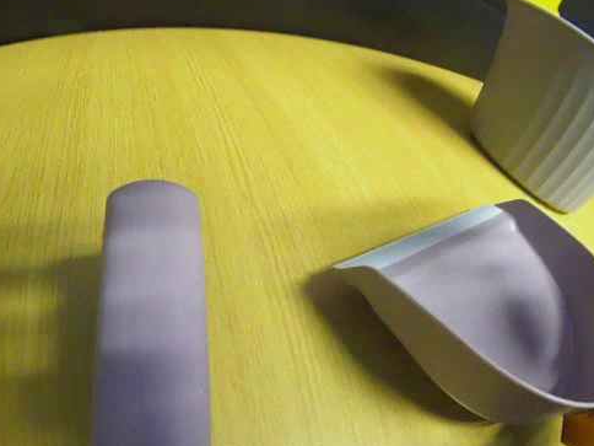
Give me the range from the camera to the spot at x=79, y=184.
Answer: 8.5 in
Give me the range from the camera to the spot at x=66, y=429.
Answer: 4.8 in
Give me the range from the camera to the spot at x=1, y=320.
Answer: 5.6 in
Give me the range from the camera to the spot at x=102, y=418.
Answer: 3.3 in
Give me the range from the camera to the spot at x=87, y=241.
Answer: 7.5 in
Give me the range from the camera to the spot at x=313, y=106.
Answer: 14.3 in
